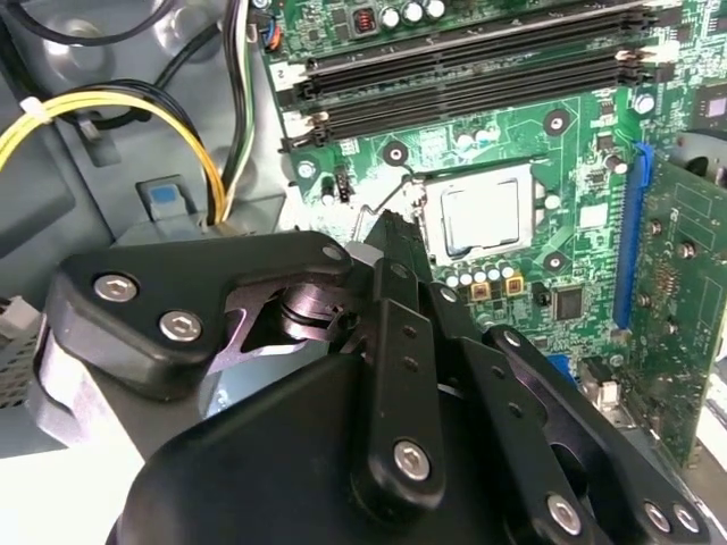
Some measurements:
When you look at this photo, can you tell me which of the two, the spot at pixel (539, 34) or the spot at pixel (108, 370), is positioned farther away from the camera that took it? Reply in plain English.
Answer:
That would be the spot at pixel (539, 34).
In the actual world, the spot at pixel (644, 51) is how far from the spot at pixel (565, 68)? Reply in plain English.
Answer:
Estimated: 29 mm.
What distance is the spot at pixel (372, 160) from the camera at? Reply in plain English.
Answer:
Depth: 216 mm.
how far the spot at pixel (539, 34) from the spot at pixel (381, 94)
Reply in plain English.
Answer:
My estimate is 69 mm.
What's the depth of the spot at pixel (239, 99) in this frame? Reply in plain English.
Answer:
It's roughly 197 mm from the lens.
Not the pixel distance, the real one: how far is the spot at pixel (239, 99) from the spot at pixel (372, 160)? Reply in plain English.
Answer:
Just about 66 mm.
